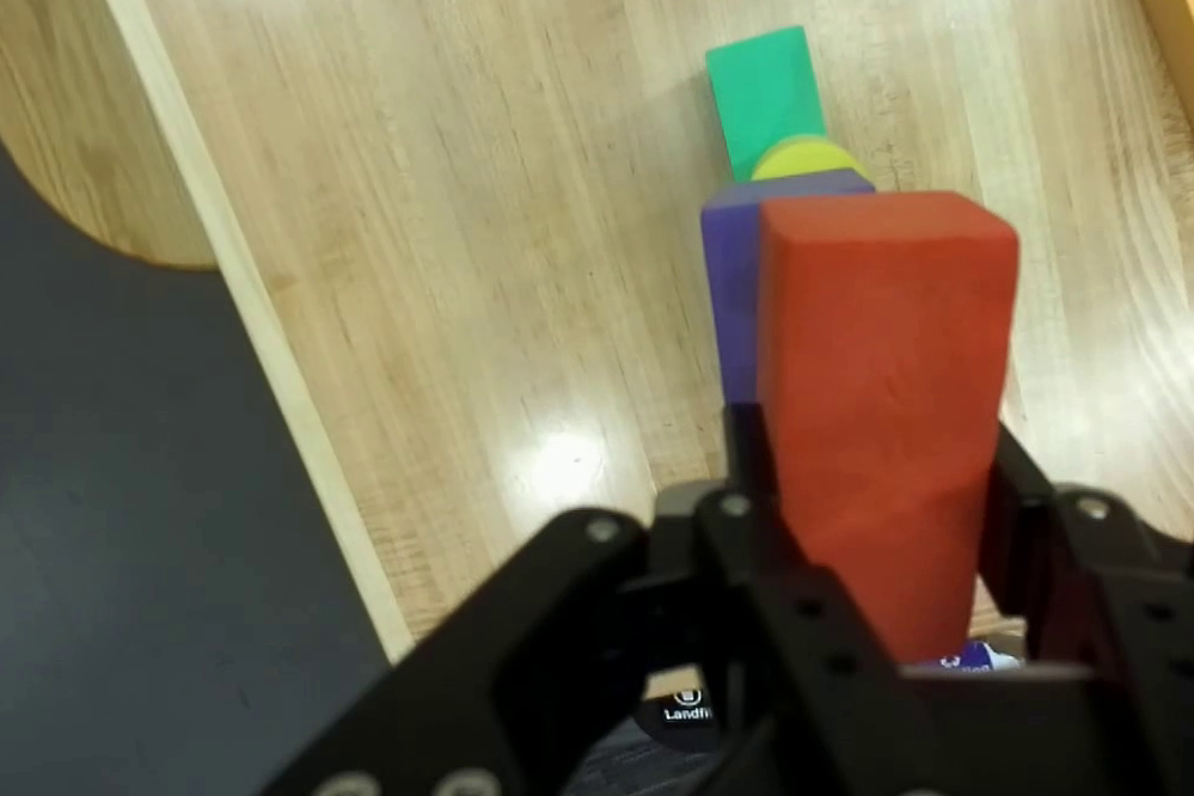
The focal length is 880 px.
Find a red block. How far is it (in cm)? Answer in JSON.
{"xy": [886, 265], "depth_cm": 12.8}
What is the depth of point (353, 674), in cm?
172.4
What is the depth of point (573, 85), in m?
0.399
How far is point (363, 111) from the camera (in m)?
0.410
